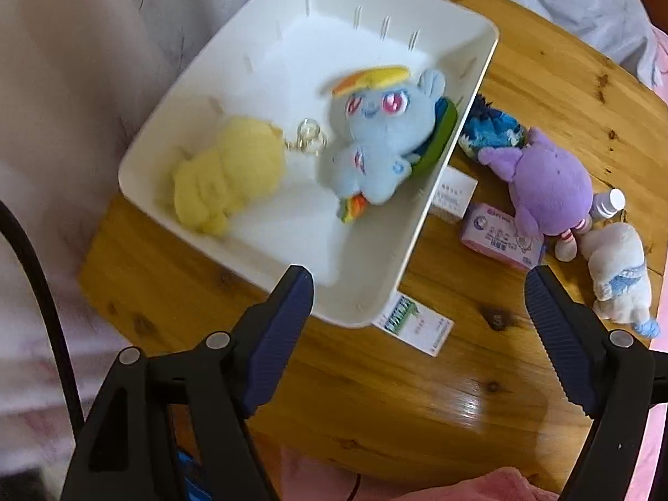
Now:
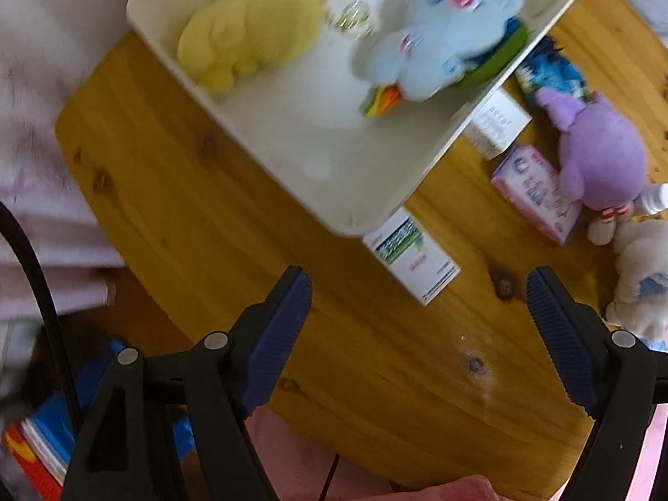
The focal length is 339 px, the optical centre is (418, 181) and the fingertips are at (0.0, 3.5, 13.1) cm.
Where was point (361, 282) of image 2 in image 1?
[380, 352]
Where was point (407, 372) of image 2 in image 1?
[437, 408]
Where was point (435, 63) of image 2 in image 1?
[386, 168]
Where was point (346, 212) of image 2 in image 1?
[352, 305]
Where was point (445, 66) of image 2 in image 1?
[395, 168]
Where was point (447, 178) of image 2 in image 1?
[425, 251]
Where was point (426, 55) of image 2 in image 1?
[377, 164]
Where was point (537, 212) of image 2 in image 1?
[505, 254]
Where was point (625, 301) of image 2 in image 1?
[602, 300]
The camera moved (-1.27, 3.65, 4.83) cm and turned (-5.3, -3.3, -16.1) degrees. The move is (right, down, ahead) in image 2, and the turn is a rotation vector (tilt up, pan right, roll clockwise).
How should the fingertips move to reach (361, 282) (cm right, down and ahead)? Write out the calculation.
In image 1: (380, 352)
Lens distortion: too large to triangulate
Estimated depth ≈ 22.2 cm
Right of the camera ≈ -3.9 cm
Down from the camera ≈ 6.9 cm
Offset = (right, down, depth) − fingertips = (-3.9, 6.9, 22.2) − (0.0, 3.5, 13.1) = (-3.9, 3.4, 9.1) cm
Between the fingers? no
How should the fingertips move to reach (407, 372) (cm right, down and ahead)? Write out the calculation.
In image 1: (437, 408)
Lens distortion: too large to triangulate
Estimated depth ≈ 22.2 cm
Right of the camera ≈ -0.8 cm
Down from the camera ≈ 14.1 cm
Offset = (right, down, depth) − fingertips = (-0.8, 14.1, 22.2) − (0.0, 3.5, 13.1) = (-0.8, 10.6, 9.1) cm
Between the fingers? no
